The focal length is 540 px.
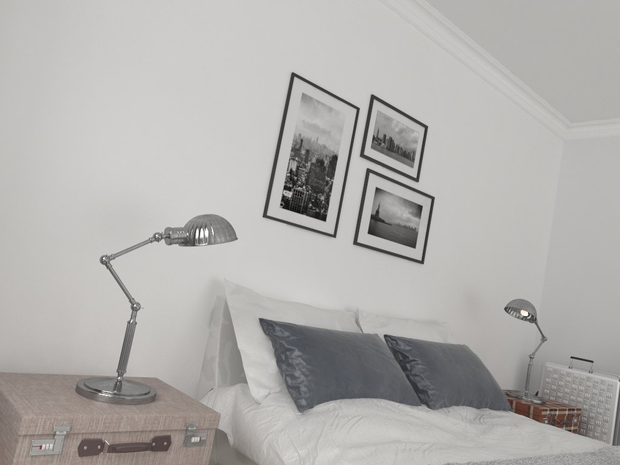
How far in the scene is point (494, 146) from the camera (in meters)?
4.34

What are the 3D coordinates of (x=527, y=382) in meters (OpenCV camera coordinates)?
(1.57, 1.09, 3.88)

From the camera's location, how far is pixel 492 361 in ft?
14.7

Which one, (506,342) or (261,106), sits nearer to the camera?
(261,106)

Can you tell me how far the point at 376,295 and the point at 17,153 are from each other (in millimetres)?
2214

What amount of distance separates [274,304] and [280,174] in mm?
724

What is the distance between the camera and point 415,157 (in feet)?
12.0

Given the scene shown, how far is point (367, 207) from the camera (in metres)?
3.37

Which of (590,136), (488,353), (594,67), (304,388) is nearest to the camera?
(304,388)

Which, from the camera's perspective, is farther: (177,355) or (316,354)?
(177,355)

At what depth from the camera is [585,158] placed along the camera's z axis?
196 inches

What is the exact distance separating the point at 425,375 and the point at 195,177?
5.19 feet

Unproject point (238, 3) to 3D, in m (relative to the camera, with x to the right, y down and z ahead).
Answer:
(-0.36, -1.14, 2.69)

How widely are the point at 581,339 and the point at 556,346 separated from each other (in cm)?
23

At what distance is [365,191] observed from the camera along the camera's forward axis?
3.34 m

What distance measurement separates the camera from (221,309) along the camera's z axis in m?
2.61

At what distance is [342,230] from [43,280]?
168cm

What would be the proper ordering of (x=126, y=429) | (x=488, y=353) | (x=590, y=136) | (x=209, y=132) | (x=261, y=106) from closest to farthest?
(x=126, y=429), (x=209, y=132), (x=261, y=106), (x=488, y=353), (x=590, y=136)

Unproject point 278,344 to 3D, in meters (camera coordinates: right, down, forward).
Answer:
(-0.14, 0.50, 2.39)

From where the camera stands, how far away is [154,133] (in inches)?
95.6

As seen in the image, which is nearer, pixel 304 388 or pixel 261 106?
pixel 304 388

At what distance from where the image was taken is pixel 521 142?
4.62 meters

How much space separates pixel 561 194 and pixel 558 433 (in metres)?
3.00
